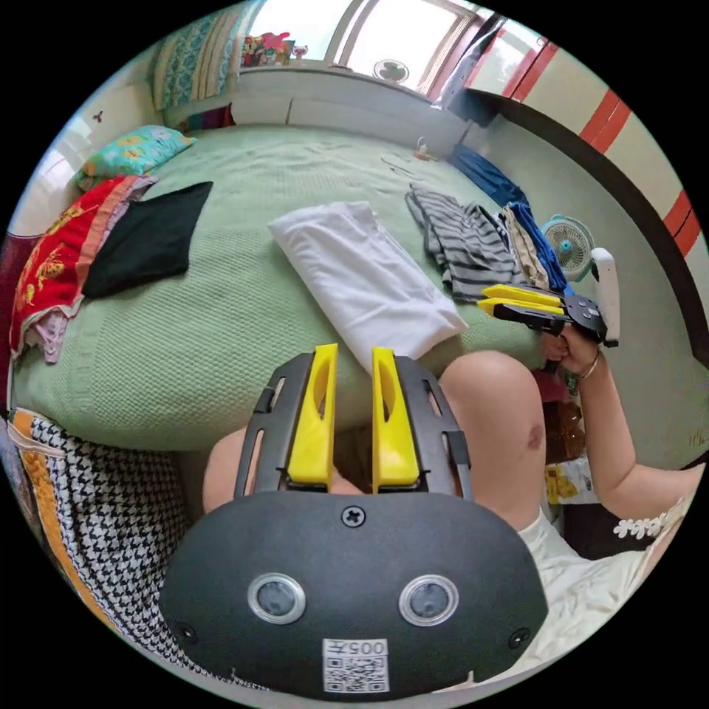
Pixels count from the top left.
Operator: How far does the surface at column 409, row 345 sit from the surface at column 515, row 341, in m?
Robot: 0.333 m
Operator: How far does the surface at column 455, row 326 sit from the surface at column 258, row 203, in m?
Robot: 0.493 m
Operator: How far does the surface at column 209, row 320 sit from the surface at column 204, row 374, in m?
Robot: 0.083 m
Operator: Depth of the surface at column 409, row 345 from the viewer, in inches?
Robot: 12.4 in
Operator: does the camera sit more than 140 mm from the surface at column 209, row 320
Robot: yes
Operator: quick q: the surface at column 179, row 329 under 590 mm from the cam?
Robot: yes
